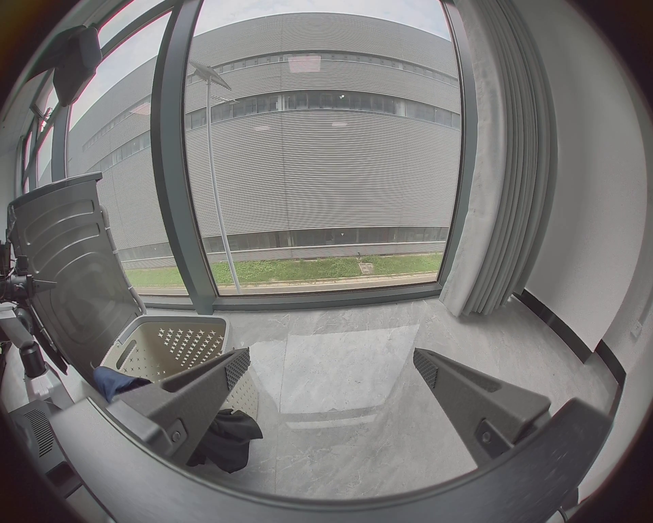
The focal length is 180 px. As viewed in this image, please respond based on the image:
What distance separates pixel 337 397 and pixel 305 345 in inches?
10.94

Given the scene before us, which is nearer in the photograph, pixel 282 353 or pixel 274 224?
pixel 282 353

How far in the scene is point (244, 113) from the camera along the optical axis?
595mm

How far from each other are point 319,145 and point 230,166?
41.9cm

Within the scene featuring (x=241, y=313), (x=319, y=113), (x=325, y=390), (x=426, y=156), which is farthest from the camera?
(x=241, y=313)

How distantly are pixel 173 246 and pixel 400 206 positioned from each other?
1.126m

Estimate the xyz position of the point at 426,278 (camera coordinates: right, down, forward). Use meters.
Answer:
(0.655, 0.115, 1.070)

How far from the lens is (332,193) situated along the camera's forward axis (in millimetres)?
797

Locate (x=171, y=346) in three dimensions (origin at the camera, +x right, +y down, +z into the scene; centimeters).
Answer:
(-52.3, 28.7, 43.9)

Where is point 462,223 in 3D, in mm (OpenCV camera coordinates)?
(759, -211, 831)

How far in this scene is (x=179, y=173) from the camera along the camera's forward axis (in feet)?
2.036

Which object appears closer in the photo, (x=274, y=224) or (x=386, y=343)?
(x=386, y=343)

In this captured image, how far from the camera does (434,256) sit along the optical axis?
3.290 ft

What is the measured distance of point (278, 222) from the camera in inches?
32.84

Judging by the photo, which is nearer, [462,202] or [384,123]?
[384,123]

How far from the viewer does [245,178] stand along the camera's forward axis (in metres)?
0.728

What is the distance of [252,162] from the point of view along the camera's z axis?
0.699 metres

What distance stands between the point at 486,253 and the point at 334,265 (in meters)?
0.768

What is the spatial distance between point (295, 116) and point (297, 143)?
12.5 centimetres

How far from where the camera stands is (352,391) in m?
0.546

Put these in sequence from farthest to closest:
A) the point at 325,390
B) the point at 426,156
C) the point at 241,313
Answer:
the point at 241,313 → the point at 426,156 → the point at 325,390

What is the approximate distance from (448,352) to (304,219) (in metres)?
0.915

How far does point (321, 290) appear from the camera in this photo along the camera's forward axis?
102.6 cm
